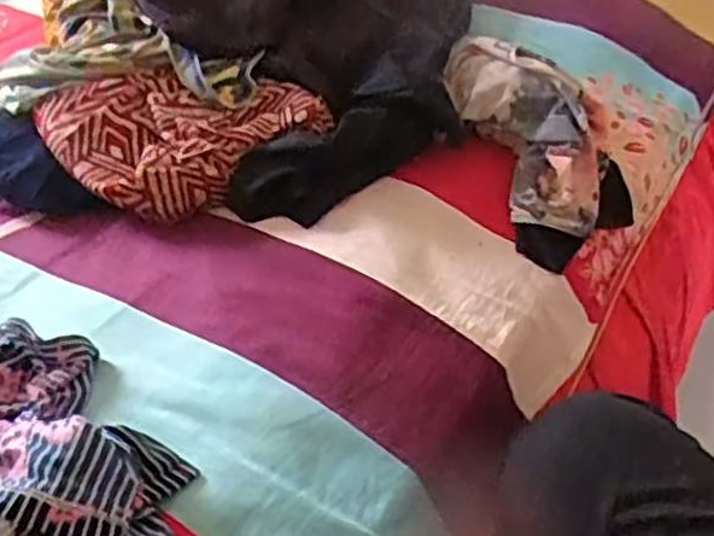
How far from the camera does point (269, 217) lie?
0.647m

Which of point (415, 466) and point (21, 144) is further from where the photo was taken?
point (21, 144)

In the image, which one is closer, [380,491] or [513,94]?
[380,491]

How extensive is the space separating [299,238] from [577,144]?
0.781ft

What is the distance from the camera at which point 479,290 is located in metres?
0.601

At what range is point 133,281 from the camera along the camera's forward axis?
23.57 inches

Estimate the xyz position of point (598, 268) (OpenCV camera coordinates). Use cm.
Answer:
(20.1, 0.1, 66.0)

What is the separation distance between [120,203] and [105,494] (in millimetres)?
296

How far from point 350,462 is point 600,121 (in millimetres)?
381

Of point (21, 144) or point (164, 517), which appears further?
point (21, 144)

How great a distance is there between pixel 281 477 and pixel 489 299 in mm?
212

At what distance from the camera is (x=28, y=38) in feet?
3.062

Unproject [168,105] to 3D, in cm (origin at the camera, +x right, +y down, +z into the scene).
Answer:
(-15.9, -13.7, 68.8)

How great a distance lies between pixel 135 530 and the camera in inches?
16.71

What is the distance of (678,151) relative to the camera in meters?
0.772

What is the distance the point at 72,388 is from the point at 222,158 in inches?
8.94

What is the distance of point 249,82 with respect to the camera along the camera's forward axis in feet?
2.330

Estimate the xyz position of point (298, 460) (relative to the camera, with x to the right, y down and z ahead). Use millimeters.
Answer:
(-35, 115, 483)

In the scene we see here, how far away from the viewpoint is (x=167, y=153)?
646 millimetres

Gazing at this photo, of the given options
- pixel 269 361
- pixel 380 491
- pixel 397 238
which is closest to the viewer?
pixel 380 491

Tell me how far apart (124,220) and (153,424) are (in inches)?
8.61

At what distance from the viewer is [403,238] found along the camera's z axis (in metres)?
0.626

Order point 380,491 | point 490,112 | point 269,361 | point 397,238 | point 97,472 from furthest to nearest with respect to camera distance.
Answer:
point 490,112 > point 397,238 > point 269,361 > point 380,491 > point 97,472
